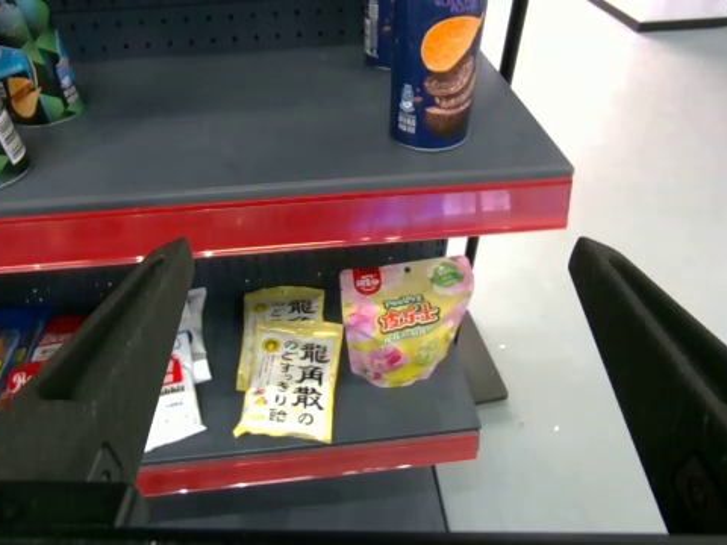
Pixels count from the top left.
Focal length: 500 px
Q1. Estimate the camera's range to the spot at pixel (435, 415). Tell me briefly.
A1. Maybe 703 millimetres.

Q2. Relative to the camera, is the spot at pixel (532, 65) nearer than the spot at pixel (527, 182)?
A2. no

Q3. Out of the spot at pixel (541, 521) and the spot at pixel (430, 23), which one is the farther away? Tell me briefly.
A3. That would be the spot at pixel (541, 521).

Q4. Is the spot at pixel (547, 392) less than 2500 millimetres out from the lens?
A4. yes

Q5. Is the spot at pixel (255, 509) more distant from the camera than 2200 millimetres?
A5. no

